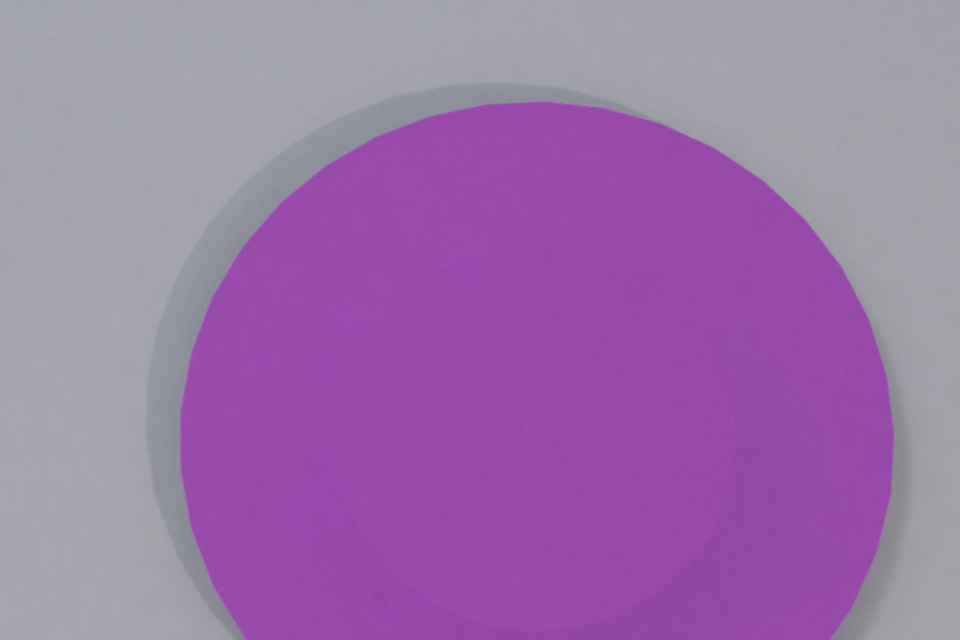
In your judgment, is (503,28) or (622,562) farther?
(503,28)

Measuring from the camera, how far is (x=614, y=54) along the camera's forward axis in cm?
64.2

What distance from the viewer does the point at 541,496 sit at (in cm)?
58.7

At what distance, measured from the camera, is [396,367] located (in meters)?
0.601

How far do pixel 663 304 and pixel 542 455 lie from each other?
6.1 centimetres

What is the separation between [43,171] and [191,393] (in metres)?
0.096

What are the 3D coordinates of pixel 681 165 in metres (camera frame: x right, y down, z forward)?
(0.062, -0.048, 0.614)

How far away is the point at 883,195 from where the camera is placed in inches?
24.59

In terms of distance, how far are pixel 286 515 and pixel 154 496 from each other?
0.140ft

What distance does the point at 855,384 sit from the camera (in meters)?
0.589

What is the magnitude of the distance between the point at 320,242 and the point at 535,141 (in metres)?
0.074

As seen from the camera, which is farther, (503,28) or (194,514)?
(503,28)

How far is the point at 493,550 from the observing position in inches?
22.88

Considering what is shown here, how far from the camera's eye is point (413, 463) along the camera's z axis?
1.938 ft

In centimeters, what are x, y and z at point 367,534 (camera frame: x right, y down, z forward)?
(-3.3, 6.3, 58.3)

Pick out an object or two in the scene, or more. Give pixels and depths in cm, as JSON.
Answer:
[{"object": "plate", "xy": [536, 396], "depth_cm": 59.8}]

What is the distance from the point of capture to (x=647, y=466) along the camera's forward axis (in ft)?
1.935
